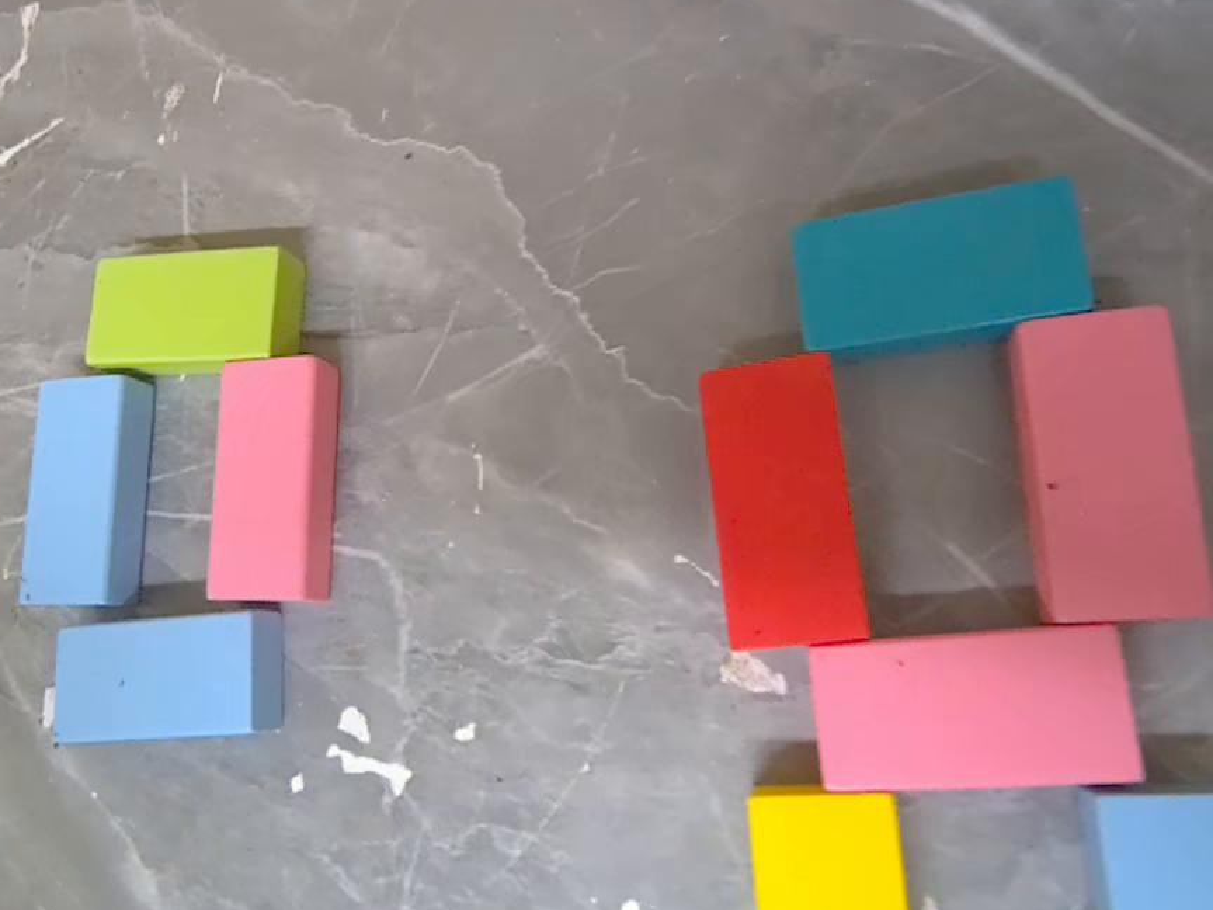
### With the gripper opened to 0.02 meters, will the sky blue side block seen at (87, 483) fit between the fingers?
No

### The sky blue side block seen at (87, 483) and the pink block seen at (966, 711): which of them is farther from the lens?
The sky blue side block is further away.

